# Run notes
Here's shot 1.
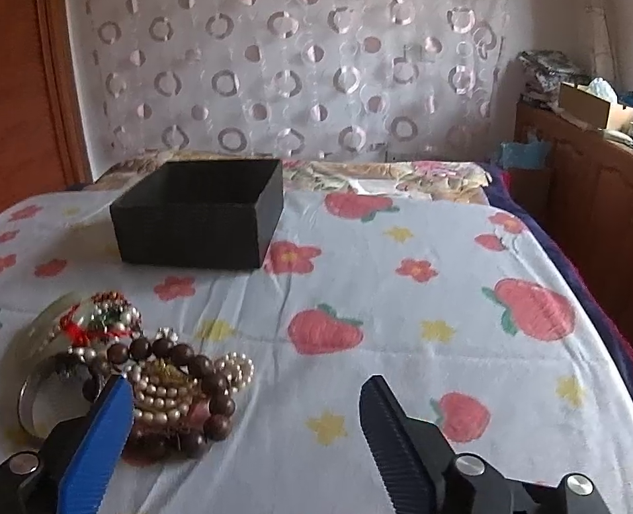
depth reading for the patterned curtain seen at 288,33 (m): 1.865
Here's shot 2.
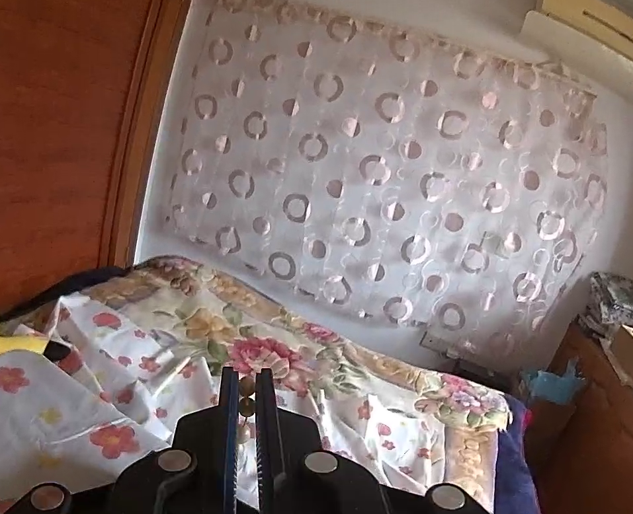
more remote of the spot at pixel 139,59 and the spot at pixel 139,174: spot at pixel 139,174
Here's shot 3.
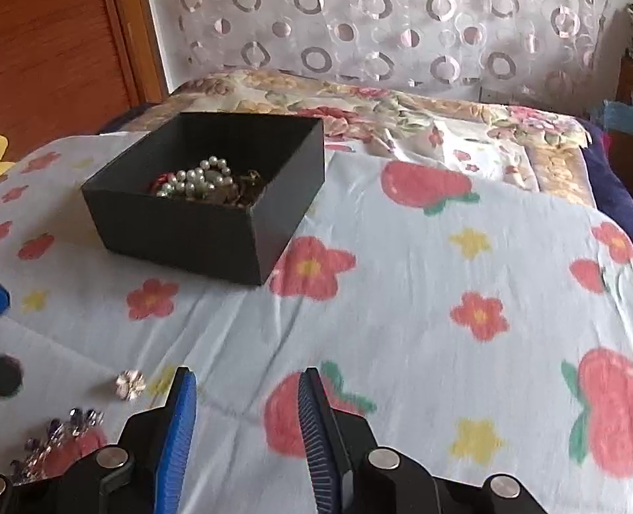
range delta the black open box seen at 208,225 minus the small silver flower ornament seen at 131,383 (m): 0.029
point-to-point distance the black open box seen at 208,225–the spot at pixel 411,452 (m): 0.154
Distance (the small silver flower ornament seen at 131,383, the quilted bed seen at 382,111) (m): 1.119
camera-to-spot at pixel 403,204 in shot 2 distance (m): 1.967
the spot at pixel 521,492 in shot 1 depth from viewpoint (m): 0.069
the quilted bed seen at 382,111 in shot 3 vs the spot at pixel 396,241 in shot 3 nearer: spot at pixel 396,241 in shot 3
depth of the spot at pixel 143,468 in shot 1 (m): 0.166
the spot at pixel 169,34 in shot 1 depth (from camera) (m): 1.844
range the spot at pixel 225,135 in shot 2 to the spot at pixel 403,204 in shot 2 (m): 0.995
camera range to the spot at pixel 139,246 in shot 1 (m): 0.322
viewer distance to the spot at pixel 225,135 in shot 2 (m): 2.086
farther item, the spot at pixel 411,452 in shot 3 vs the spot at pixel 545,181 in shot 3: spot at pixel 545,181 in shot 3
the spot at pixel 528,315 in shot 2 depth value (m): 1.882
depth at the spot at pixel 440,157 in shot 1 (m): 2.133
